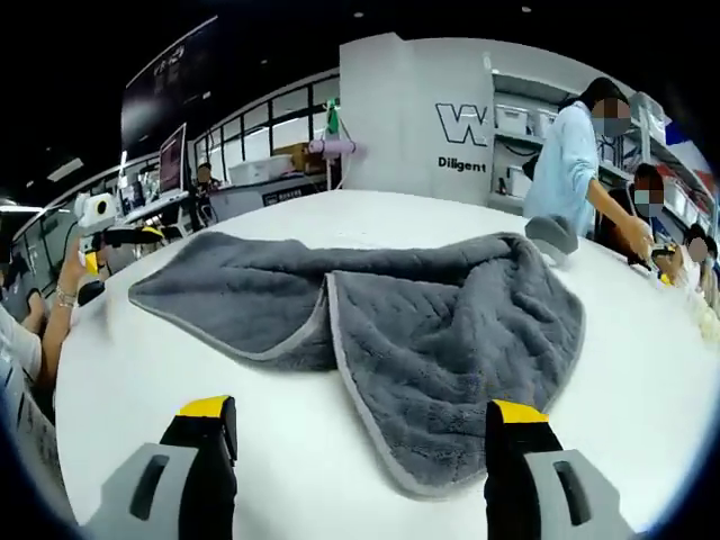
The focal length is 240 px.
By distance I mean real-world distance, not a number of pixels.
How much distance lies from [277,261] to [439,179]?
2.410 meters

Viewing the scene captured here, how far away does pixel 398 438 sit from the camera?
120 millimetres

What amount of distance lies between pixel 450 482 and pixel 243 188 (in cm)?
234.5

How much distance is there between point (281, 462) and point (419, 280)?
0.678ft

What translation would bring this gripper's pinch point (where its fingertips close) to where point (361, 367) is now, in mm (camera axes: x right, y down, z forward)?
(-11, 2, 41)

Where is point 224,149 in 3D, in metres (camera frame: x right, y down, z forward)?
(-3.113, -3.190, 4.008)

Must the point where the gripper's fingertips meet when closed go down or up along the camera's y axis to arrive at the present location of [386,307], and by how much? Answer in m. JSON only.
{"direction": "up", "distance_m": 0.039}

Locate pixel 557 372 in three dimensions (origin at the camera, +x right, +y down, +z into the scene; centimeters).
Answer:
(16.7, 7.1, 14.2)

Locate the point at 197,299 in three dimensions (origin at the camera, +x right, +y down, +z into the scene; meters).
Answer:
(-0.208, 0.013, 0.248)

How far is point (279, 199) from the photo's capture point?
206.9 cm

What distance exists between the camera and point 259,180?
6.299ft

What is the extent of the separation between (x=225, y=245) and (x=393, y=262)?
12.20 inches

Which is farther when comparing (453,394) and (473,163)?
(473,163)

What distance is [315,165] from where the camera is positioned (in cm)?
231.8

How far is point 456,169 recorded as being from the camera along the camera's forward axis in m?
2.086

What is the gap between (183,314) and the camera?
22.1 cm

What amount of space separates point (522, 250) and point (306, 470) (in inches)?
12.60

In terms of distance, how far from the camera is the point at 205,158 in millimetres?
4376

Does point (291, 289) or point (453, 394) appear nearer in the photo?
point (453, 394)

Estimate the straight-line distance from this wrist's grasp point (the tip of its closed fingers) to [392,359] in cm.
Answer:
4.8

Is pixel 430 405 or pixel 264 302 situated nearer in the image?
pixel 430 405

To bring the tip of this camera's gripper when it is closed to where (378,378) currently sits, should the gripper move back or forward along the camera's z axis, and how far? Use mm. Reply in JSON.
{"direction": "forward", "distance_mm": 33}

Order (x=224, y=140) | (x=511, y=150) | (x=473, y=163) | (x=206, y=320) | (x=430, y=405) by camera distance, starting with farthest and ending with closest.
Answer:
(x=224, y=140) > (x=473, y=163) > (x=511, y=150) > (x=206, y=320) > (x=430, y=405)

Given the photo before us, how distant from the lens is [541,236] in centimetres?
34.2

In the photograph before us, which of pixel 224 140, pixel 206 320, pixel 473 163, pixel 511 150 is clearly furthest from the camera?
pixel 224 140

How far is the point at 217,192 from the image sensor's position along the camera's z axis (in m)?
2.048

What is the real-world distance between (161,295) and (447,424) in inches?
15.00
